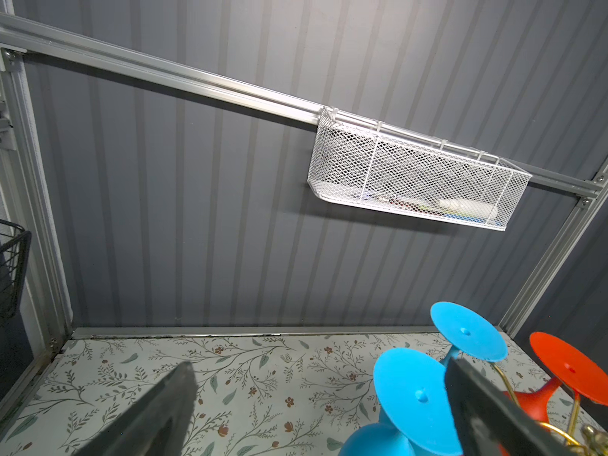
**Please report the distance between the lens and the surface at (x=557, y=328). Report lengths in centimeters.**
68.9 centimeters.

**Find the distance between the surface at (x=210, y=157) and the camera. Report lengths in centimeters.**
The surface at (x=210, y=157) sits about 45.6 centimeters away.

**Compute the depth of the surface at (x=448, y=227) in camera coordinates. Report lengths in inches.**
The camera is 24.0 inches from the surface at (x=448, y=227).

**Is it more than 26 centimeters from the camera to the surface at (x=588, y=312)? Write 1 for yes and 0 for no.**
1

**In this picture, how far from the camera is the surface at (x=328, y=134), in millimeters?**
Roughly 369 millimeters from the viewpoint.

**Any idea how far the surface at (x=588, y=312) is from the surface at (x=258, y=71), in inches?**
Roughly 37.9 inches in a straight line.

